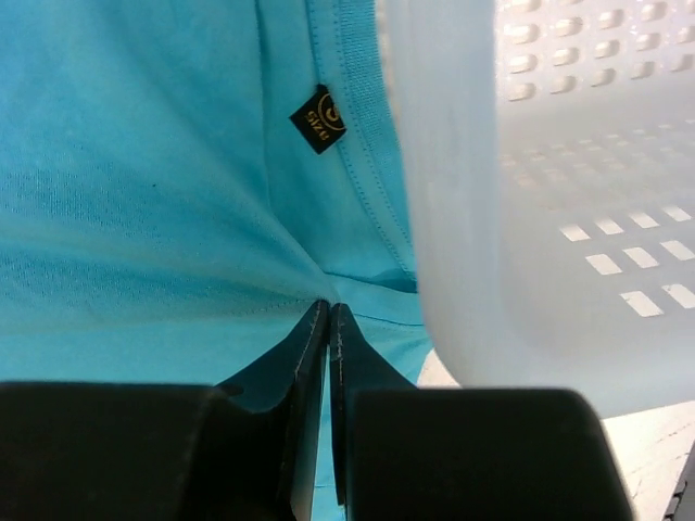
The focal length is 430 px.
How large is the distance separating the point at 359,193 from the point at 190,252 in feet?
0.224

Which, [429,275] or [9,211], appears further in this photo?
[9,211]

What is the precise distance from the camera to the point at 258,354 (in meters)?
0.185

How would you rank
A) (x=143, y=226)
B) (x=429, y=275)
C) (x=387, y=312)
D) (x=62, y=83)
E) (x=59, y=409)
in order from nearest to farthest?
(x=59, y=409), (x=429, y=275), (x=62, y=83), (x=143, y=226), (x=387, y=312)

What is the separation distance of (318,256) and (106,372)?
0.102 metres

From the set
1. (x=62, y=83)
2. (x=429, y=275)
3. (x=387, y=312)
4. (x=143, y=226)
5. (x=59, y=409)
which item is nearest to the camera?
(x=59, y=409)

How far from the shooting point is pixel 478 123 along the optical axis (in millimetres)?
77

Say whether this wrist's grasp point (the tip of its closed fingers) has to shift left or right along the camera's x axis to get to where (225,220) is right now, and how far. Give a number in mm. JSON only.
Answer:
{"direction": "left", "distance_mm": 40}

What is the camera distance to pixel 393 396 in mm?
34

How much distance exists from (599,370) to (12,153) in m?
0.179

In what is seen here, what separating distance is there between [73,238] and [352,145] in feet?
0.349

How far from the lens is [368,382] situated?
0.269ft

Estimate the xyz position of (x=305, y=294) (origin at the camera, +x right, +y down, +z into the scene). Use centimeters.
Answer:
(-1.7, 1.1, 17.6)

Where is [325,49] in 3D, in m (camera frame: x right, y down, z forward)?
(-0.007, -0.072, 0.139)

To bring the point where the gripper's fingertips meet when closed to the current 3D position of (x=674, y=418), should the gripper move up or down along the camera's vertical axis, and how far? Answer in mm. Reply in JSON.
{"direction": "down", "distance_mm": 81}

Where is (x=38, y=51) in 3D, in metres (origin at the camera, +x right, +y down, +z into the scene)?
(-0.093, -0.065, 0.127)

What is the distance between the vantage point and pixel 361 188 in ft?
0.536

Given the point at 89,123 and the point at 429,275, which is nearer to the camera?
the point at 429,275

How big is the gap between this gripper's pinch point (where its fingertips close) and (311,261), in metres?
0.031

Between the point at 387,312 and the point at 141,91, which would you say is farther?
the point at 387,312

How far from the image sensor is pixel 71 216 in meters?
0.148

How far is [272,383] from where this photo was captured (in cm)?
8.0

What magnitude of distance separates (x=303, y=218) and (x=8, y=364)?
5.27 inches

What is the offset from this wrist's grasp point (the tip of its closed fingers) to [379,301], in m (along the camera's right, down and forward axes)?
(0.020, -0.002, 0.038)

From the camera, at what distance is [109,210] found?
15.0 cm

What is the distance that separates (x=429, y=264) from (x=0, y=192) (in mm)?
145

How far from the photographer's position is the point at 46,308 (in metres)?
0.160
